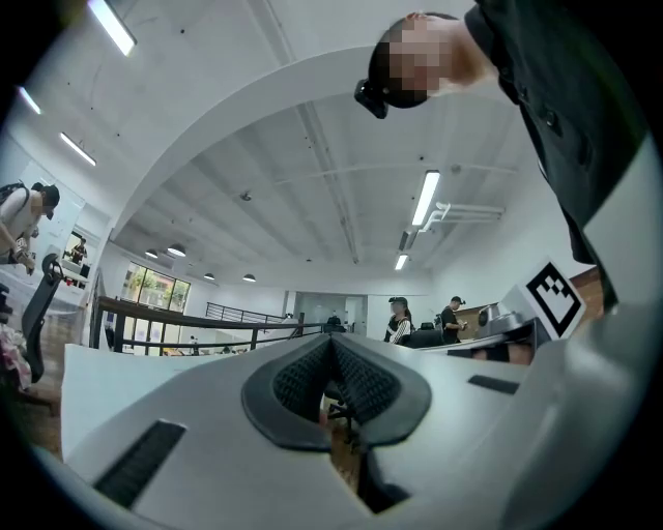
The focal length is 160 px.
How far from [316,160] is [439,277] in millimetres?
5149

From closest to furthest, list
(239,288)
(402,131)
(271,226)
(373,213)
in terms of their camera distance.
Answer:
(402,131) < (373,213) < (271,226) < (239,288)

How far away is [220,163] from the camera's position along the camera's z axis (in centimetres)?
241.2

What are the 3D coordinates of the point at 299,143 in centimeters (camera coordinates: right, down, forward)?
(-49.5, -189.7, 211.3)

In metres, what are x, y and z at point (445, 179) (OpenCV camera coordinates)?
(2.010, -1.455, 2.192)

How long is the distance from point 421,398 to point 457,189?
139.15 inches

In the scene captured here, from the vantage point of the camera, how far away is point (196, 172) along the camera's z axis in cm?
252.1

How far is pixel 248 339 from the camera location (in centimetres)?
632.2

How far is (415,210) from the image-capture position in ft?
7.571

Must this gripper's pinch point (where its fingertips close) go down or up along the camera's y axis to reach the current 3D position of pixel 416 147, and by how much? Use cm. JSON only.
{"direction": "up", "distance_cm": 174.4}

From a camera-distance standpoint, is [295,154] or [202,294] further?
[202,294]

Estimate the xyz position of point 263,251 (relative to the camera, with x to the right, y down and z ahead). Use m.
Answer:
(-2.840, -0.481, 6.283)

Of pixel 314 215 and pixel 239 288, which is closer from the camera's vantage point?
pixel 314 215

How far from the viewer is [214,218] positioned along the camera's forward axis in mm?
4179

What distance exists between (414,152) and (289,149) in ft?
6.514

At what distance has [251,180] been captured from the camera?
9.480ft

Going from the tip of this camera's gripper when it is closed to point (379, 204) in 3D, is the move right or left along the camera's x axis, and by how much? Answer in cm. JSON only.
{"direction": "right", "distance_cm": 102.7}

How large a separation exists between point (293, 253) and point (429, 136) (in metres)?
5.552

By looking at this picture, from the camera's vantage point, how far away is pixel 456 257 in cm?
370.6

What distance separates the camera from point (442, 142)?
160.2 centimetres

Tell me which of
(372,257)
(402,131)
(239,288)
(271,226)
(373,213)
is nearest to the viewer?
(402,131)

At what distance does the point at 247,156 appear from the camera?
7.205 ft

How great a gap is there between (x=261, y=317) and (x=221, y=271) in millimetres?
3319

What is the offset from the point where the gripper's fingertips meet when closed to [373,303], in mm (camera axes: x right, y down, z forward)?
(1591, 1517, 5587)

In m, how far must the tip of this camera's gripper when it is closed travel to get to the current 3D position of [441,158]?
2.913

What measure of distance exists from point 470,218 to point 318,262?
5372 millimetres
